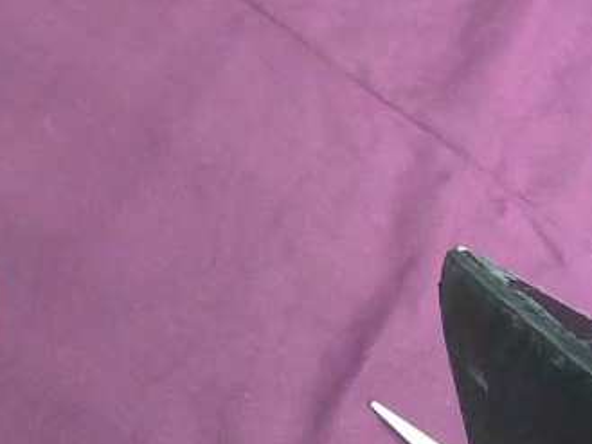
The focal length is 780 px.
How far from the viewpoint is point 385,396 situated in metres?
0.28

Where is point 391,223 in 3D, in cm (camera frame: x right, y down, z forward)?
(3.5, 0.0, 29.7)

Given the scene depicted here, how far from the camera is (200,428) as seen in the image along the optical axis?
0.26m

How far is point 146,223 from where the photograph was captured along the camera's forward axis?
27.0 centimetres

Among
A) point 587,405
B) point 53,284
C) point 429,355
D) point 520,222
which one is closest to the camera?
point 587,405

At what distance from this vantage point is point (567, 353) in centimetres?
10.0

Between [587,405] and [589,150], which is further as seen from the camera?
[589,150]

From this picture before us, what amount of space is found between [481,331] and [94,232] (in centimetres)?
16.7

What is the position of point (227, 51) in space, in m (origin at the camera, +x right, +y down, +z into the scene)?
(-0.026, -0.065, 0.292)

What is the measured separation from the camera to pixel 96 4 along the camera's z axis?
11.07 inches

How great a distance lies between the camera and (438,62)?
0.32 meters

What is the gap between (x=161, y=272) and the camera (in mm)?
268

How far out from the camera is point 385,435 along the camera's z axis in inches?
11.00

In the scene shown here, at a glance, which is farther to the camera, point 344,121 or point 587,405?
point 344,121

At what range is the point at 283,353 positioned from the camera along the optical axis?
27.5cm

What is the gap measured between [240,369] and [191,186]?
0.07m

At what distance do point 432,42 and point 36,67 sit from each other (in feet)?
0.52

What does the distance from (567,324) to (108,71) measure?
8.26 inches

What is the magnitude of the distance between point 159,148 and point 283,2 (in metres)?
0.08

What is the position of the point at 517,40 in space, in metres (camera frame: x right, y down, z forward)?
(0.091, -0.076, 0.329)

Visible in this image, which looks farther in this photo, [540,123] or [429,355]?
[540,123]

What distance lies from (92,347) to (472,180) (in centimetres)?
15.7

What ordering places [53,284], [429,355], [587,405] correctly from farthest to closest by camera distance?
[429,355] > [53,284] > [587,405]
